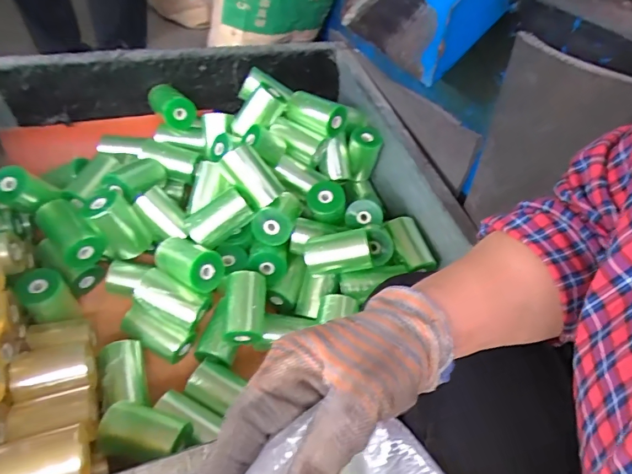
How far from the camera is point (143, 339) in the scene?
2.263 feet

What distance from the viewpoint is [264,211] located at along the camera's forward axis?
71.4 cm

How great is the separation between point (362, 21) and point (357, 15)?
2.0 cm

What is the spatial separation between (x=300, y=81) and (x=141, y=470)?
834 millimetres

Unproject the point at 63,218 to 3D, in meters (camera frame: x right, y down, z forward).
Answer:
(-0.423, -0.031, 0.709)

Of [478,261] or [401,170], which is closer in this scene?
[478,261]

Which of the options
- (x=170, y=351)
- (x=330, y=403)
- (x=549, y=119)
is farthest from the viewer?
(x=170, y=351)

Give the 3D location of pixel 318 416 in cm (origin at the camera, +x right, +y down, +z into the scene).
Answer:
(0.1, 8.2, 19.3)

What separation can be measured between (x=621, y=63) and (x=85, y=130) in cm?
96.6

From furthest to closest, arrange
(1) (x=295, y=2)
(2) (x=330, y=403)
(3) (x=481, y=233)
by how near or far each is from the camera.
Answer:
(1) (x=295, y=2) → (3) (x=481, y=233) → (2) (x=330, y=403)

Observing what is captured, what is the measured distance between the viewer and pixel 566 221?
0.305m

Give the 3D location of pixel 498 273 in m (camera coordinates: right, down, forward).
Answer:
(0.118, 0.024, 0.274)

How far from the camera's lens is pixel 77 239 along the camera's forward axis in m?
0.706

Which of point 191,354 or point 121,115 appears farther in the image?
point 121,115

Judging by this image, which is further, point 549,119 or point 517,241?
point 549,119

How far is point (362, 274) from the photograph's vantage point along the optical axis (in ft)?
2.387

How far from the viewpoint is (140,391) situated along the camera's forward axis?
635 millimetres

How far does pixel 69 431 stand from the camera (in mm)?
460

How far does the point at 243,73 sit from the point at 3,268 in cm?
59.7

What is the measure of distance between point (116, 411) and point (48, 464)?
13.1cm

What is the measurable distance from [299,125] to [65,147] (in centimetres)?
53.3

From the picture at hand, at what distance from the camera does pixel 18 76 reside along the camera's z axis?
2.617 ft

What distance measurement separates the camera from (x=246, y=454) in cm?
19.1
